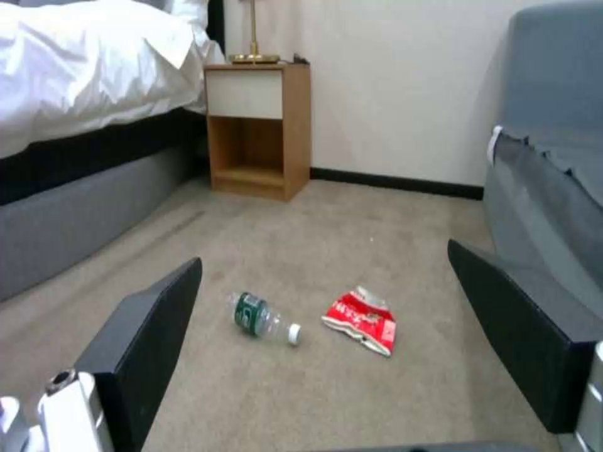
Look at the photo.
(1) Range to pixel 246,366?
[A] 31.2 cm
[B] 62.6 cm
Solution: [B]
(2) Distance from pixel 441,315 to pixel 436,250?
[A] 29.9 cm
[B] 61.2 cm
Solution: [A]
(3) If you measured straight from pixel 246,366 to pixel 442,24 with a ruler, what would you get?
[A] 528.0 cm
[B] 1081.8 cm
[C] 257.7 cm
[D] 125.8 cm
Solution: [D]
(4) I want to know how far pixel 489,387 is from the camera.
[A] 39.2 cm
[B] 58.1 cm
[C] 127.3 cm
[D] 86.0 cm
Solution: [B]
